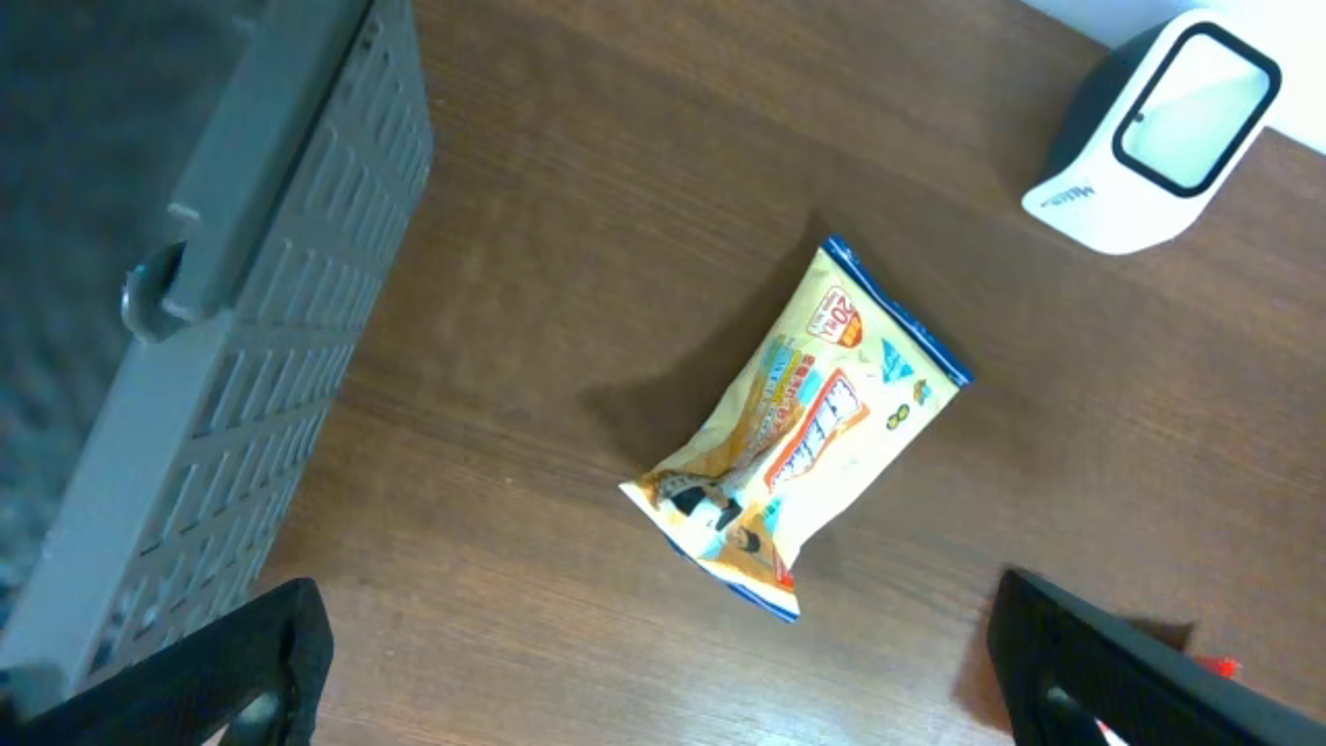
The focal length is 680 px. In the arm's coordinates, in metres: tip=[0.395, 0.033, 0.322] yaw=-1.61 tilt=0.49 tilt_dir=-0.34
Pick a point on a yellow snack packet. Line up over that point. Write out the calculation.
Yellow snack packet: pixel (850, 380)
Where the gripper would land: (580, 433)
Offset right in the picture: about 0.163 m
Offset up in the picture: about 0.035 m
Picture right, in the arm's axes = (cos(yaw), sin(yaw)) = (cos(-1.61), sin(-1.61)) = (-0.039, -0.999)
Picture up, in the arm's axes = (-sin(yaw), cos(yaw)) = (0.999, -0.039)
Move = offset right * picture right + offset up * picture up = 0.163 * (-0.039, -0.999) + 0.035 * (0.999, -0.039) = (0.029, -0.164) m
New position = tip + move = (0.395, 0.033) + (0.029, -0.164) = (0.424, -0.131) m
Distance to move = sqrt(0.029^2 + (-0.164)^2) = 0.167 m
Lined up before moving (within 0.02 m)? 0.167 >= 0.02, so no
